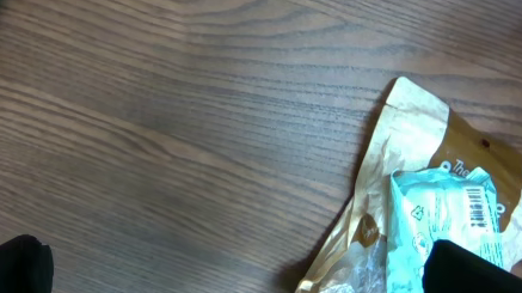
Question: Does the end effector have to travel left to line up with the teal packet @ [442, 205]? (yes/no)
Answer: No.

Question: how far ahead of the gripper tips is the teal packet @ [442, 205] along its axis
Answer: In the pointing direction, the distance still to close between the jaws and the teal packet @ [442, 205] is 121 mm.

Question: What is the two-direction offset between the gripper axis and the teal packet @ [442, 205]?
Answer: Aligning the claw with the teal packet @ [442, 205] in the end effector's frame takes 131 mm right and 79 mm down.

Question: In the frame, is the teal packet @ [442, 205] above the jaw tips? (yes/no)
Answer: Yes.

